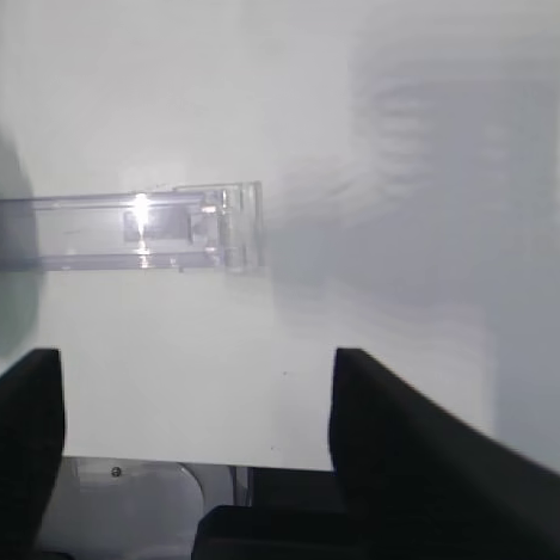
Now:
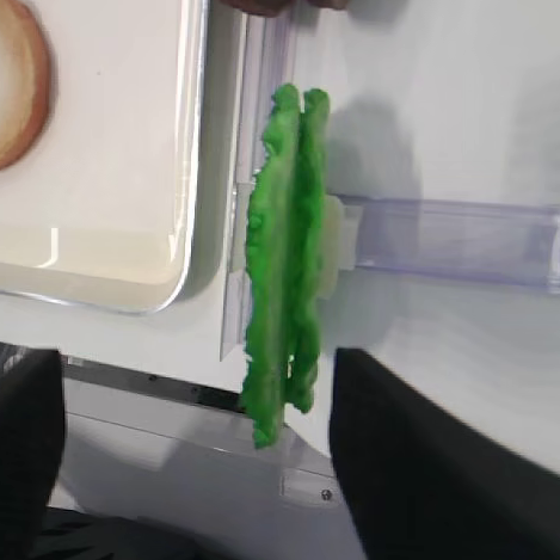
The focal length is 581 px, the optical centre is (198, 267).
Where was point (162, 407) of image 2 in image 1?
out of view
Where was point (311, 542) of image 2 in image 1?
[111, 519]
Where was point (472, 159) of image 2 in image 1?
[66, 156]
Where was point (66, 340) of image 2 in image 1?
out of view
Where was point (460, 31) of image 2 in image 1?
[30, 38]
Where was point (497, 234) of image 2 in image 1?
[100, 222]
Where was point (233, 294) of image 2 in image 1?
out of view
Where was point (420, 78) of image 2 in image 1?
[7, 84]
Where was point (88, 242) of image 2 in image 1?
out of view
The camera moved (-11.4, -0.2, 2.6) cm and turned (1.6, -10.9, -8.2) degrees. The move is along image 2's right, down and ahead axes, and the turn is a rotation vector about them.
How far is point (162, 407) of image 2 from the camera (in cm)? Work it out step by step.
Match in image 1: out of view, so can't triangulate
Estimated depth ≈ 57.6 cm
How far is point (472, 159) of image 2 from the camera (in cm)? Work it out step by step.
Match in image 1: (66, 156)
Lens distortion: small
Corrected for the turn = (66, 156) rotated by (-1.6, 10.9, 8.2) degrees = (194, 166)
Shift in x = 194 - 472 = -278 px
Pixels from centre = 194 - 198 = -4 px
Depth = (focal length · move right - pixels from centre · move ahead) / shift = (581 · (-11.4) - (-4) · 2.6) / (-278) = (-6623.4 - (-10.4)) / (-278) = -6613 / (-278) = 23.8 cm
